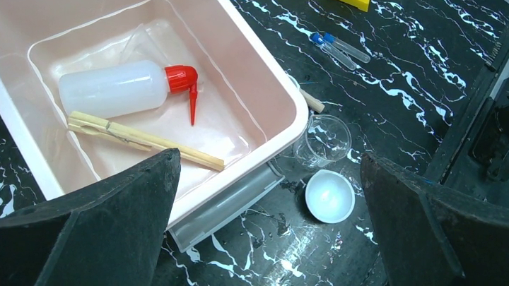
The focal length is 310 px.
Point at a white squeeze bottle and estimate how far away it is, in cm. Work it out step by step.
Pixel: (109, 92)
Edge pixels: (126, 114), (129, 63)
Size in pixels = √((129 - 126)² + (114 - 63)²) = 51 px
Real size ≈ 6.0 cm
Distance = focal length × real size / size in pixels = 310 × 6.0 / 51 = 36.5 cm
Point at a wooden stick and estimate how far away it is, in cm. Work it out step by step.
Pixel: (86, 123)
Edge pixels: (69, 119), (223, 162)
Size in pixels = √((223 - 69)² + (162 - 119)²) = 160 px
Real size ≈ 17.3 cm
Distance = focal length × real size / size in pixels = 310 × 17.3 / 160 = 33.5 cm
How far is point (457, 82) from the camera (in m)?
0.528
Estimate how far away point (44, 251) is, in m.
0.062
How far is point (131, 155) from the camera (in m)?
0.369
